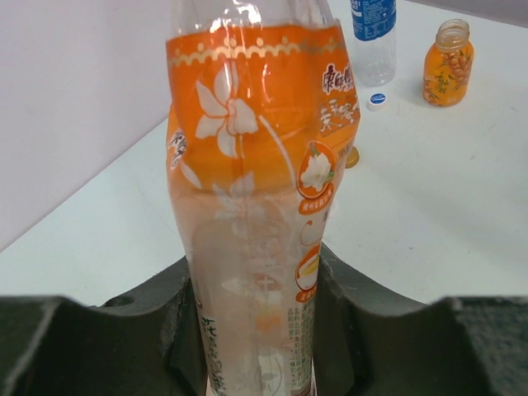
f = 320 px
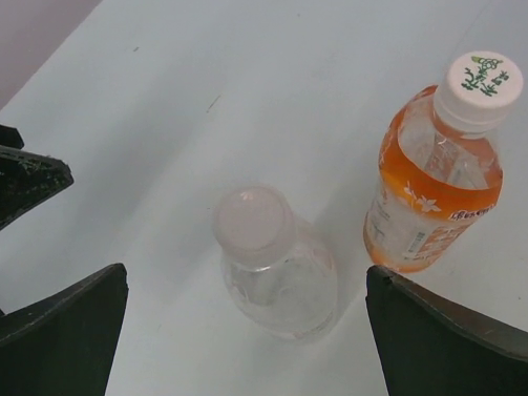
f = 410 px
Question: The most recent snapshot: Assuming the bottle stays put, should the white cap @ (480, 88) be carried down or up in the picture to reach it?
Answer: down

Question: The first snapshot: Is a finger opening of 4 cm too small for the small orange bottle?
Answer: Yep.

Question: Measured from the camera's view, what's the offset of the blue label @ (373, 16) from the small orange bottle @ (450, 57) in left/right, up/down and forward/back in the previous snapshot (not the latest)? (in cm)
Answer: left by 9.7; up by 7.2; forward by 2.7

